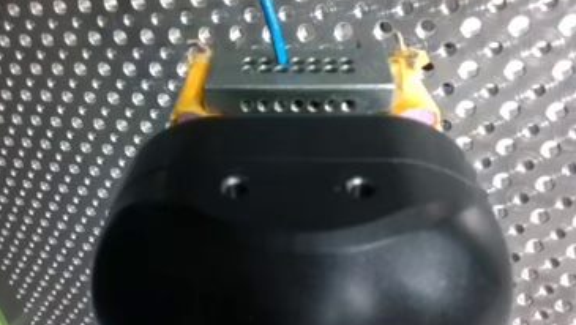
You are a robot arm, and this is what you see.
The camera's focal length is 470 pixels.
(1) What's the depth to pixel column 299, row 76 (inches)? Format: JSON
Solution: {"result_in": 4.7}
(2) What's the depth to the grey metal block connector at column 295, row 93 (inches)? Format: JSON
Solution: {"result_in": 4.6}
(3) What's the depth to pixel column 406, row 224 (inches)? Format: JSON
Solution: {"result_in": 2.8}
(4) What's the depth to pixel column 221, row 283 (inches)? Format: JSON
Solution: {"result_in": 2.7}
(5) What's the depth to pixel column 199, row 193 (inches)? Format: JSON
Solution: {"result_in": 2.9}
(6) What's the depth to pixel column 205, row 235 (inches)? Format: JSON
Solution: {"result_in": 2.7}
